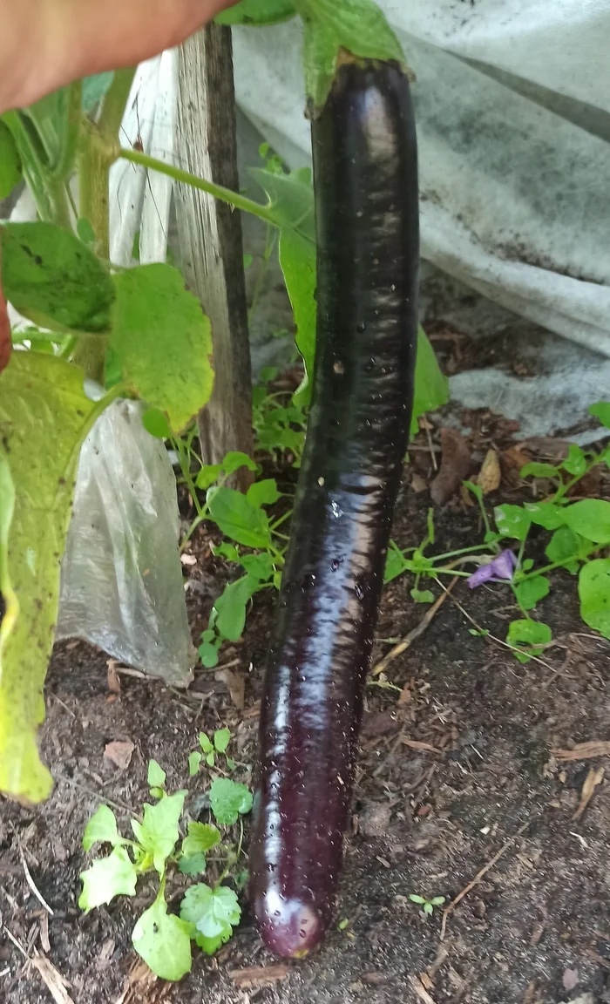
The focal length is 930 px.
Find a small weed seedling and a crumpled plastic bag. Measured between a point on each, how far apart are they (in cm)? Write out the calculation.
Small weed seedling: at (171, 856), depth ~ 43.4 cm
Crumpled plastic bag: at (126, 552), depth ~ 45.0 cm
Offset across the image ~ 14.3 cm
Depth offset = 45.0 - 43.4 = 1.6 cm
Total distance = sqrt(offset across the image**2 + depth offset**2) = sqrt(14.3**2 + 1.6**2) = 14.4 cm
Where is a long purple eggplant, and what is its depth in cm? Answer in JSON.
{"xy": [340, 499], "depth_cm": 42.4}
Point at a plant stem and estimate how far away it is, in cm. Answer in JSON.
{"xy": [99, 223], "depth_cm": 39.3}
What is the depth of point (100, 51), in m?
0.245
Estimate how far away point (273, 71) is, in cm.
55.0
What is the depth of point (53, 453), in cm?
32.9
